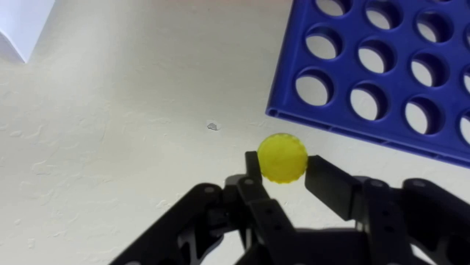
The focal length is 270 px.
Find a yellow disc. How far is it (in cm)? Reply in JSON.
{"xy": [281, 149], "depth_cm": 16.1}
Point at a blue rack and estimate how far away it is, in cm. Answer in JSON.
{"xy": [394, 87], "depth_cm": 17.2}
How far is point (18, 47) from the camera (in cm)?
27.6
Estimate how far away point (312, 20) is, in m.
0.178
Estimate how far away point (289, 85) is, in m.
0.167
